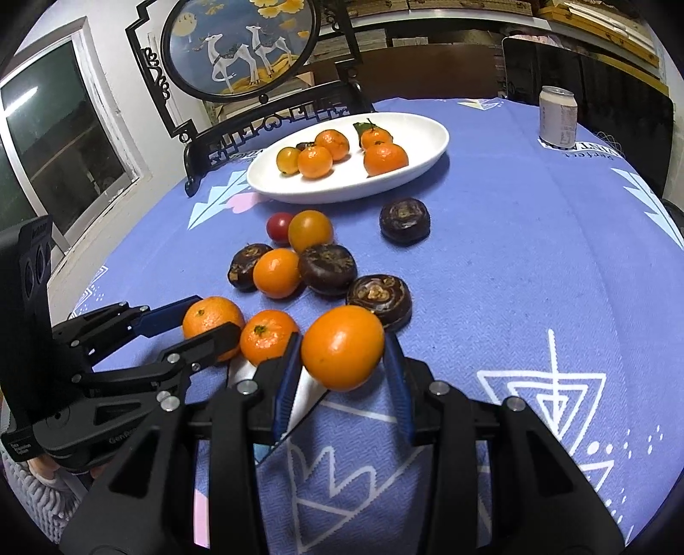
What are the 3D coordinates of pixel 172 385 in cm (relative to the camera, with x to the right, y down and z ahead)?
(-7.9, 5.3, 9.5)

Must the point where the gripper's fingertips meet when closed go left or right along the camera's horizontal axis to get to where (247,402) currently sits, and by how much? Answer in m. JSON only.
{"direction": "left", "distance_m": 0.029}

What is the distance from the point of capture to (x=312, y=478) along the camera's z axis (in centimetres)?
10.2

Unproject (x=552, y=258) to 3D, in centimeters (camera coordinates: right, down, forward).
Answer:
(15.8, -0.9, 15.1)

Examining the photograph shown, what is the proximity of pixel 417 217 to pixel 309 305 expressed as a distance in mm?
103

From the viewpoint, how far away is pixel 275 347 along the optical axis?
0.453ft

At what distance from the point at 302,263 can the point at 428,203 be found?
0.439 ft

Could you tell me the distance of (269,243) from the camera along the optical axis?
24.5 centimetres

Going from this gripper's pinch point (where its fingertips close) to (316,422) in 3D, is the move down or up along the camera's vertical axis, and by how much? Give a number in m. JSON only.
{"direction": "down", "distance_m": 0.046}

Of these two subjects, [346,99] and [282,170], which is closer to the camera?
[282,170]

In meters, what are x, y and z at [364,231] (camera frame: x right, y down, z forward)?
(0.019, -0.033, 0.223)

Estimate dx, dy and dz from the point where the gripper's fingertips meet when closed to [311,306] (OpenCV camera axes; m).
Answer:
(-0.022, -0.012, 0.053)

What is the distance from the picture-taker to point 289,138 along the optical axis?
0.38 meters

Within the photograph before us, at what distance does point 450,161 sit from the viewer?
0.28 m

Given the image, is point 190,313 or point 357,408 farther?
point 190,313

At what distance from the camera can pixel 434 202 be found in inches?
9.02

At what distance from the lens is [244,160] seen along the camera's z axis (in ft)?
1.52

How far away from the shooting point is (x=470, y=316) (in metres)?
0.14

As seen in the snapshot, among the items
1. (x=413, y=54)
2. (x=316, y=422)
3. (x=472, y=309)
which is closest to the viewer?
(x=316, y=422)

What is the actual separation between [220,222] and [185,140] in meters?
0.28

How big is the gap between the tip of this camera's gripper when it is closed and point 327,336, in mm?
27

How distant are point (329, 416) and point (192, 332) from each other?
0.322ft

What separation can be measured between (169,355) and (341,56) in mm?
1295

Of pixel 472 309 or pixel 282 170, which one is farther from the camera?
pixel 282 170

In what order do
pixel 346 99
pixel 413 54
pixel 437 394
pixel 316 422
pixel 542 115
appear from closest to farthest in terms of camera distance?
pixel 437 394
pixel 316 422
pixel 542 115
pixel 346 99
pixel 413 54

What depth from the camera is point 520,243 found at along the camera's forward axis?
170 mm

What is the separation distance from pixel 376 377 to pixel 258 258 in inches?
4.98
